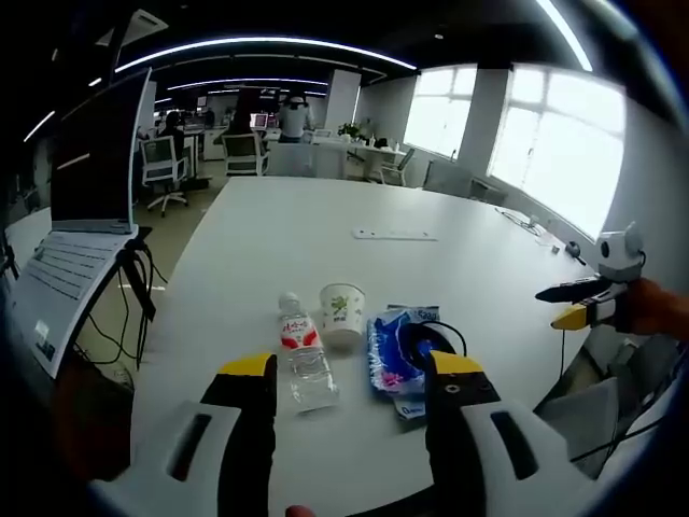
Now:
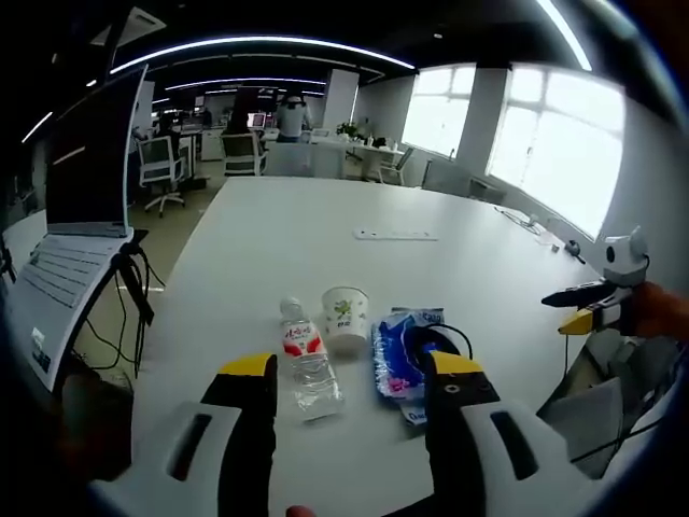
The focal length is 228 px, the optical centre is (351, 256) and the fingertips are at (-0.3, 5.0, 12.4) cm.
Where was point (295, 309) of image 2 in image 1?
[293, 304]
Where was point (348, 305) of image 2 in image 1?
[344, 301]
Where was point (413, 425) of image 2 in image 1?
[406, 419]
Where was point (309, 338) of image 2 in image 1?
[306, 332]
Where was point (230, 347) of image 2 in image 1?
[230, 344]
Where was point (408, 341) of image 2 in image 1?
[403, 338]
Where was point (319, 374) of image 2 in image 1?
[314, 366]
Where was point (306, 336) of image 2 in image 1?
[302, 330]
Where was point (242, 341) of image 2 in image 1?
[242, 337]
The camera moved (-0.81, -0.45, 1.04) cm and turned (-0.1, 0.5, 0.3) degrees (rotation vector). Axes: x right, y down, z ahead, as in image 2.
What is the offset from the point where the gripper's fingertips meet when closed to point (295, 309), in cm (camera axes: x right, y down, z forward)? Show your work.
Match in image 1: (293, 304)
Lens distortion: small
Without the rotation = (293, 304) rotated by (0.1, -0.5, -0.3) degrees = (291, 304)
Parallax in y = 304 − 309 = -5 px, too small to triangulate
Depth by eye ≈ 31.0 cm
Right of the camera ≈ -7.9 cm
Down from the camera ≈ 7.5 cm
Offset = (right, down, depth) − fingertips = (-7.9, 7.5, 31.0) − (-0.3, 5.0, 12.4) = (-7.6, 2.5, 18.6) cm
Between the fingers? no
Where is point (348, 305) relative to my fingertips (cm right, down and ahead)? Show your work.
Match in image 1: (344, 301)
Lens distortion: small
Without the rotation = (344, 301) rotated by (0.1, -0.5, -0.3) degrees = (342, 301)
Parallax in x = 342 − 348 = -6 px, too small to triangulate
Depth by eye ≈ 31.2 cm
Right of the camera = (x − centre x) × depth ÷ focal length = (348 − 351) × 31.2 ÷ 228 = -0.4 cm
Down from the camera = (y − centre y) × depth ÷ focal length = (305 − 256) × 31.2 ÷ 228 = 6.7 cm
Offset = (right, down, depth) − fingertips = (-0.4, 6.7, 31.2) − (-0.3, 5.0, 12.4) = (-0.1, 1.7, 18.8) cm
Between the fingers? no
